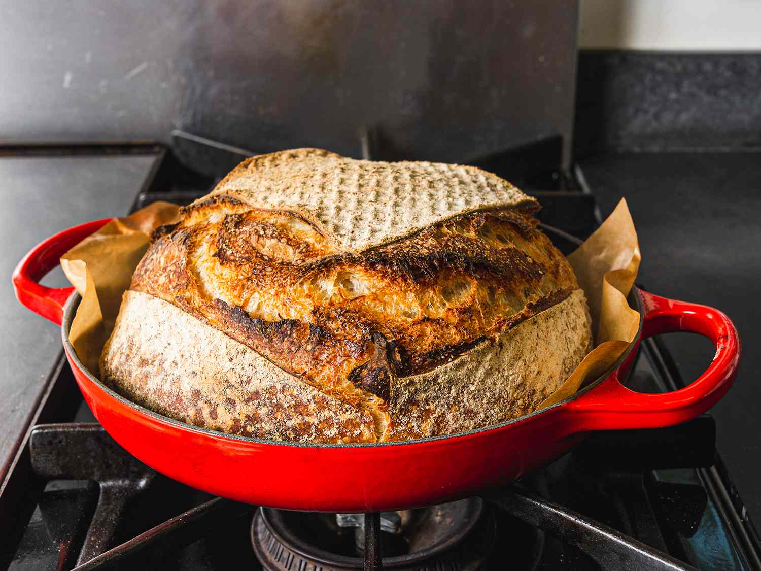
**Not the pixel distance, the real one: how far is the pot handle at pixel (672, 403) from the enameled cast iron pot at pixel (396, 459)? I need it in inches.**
Straight line: 5.4 in.

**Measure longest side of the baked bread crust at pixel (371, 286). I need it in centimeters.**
Estimated 22.2 cm.

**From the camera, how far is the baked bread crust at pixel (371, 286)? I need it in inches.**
Roughly 21.6 in.

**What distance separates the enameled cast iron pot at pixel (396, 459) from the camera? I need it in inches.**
I'd say 19.5 in.

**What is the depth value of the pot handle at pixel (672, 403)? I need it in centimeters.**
53.3 cm.

